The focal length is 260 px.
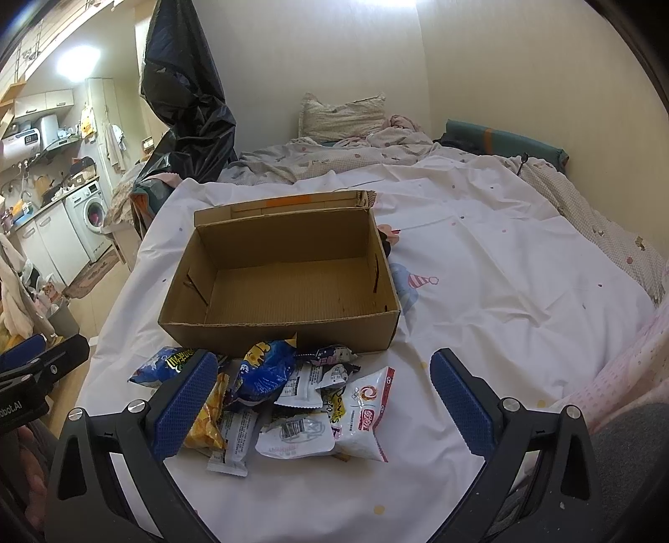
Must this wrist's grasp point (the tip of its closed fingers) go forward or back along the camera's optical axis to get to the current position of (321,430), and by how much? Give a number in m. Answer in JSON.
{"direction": "forward", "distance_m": 0.071}

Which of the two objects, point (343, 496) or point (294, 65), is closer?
point (343, 496)

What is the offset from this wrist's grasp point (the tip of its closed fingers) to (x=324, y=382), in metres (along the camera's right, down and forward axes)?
(0.000, 0.066, 0.108)

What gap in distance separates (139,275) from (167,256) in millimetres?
86

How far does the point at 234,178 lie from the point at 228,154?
15.5 cm

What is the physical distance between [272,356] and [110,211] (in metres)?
0.995

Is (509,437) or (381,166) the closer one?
(509,437)

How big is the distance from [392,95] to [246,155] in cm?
109.8

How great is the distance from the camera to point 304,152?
1273 millimetres

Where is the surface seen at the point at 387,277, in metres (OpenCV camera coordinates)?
(0.073, 0.000, 0.289)

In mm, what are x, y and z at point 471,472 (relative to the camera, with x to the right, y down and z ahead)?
(143, 189, 164)

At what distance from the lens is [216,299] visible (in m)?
0.405

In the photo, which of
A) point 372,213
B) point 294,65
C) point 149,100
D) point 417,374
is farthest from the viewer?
point 294,65

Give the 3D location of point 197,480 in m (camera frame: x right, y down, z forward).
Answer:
(-0.133, 0.214, 0.183)

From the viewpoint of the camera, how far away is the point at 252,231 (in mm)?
388

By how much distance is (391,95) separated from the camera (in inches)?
56.38

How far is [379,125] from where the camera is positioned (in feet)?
4.805

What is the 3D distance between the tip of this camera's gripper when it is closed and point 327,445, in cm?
11.9

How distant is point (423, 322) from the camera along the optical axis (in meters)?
0.335

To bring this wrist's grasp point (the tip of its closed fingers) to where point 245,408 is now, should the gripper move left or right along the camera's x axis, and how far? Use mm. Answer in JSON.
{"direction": "left", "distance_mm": 84}

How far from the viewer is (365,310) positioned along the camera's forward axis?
14.62 inches

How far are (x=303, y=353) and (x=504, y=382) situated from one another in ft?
0.814

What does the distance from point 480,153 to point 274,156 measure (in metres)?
1.151

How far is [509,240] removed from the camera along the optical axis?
0.424 meters

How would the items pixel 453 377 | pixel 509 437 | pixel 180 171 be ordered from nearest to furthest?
pixel 509 437 < pixel 453 377 < pixel 180 171

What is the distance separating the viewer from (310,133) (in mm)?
1467

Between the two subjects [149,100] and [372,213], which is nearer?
[372,213]
